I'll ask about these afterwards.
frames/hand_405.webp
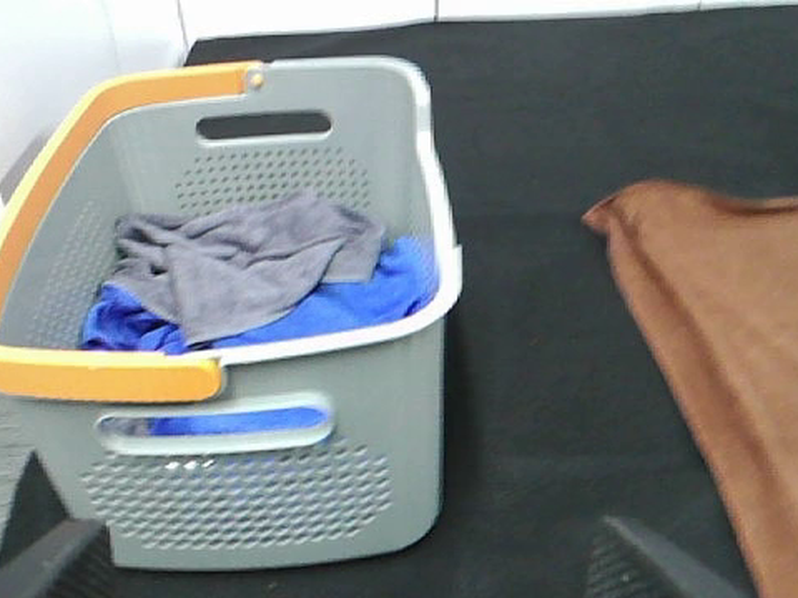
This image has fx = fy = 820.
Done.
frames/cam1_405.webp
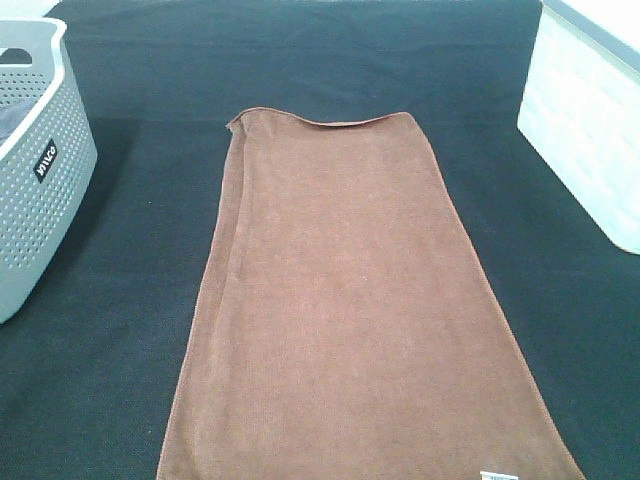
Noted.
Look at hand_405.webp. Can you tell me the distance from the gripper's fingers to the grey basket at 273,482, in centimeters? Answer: approximately 33.6 cm
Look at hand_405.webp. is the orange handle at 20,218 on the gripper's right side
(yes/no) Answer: no
